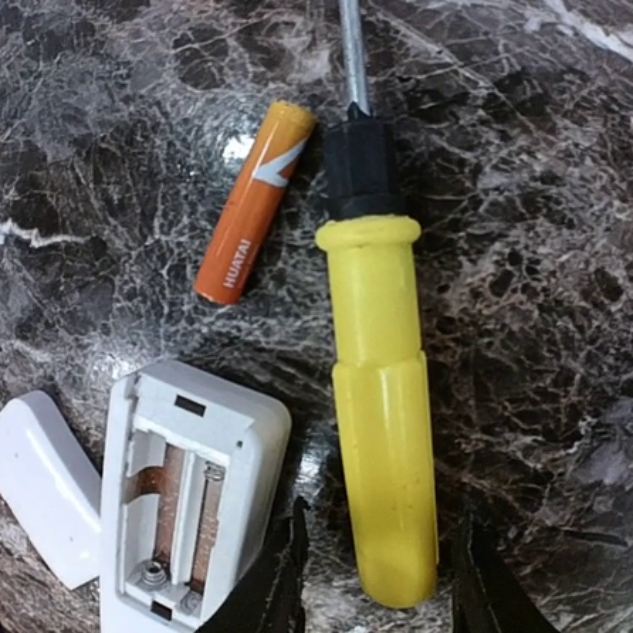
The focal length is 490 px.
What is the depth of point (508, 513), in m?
0.098
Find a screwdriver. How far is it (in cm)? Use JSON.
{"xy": [369, 234], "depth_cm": 8.2}
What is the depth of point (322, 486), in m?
0.104
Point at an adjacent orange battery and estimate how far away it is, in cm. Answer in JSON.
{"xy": [253, 203], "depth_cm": 9.2}
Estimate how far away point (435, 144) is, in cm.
9.6
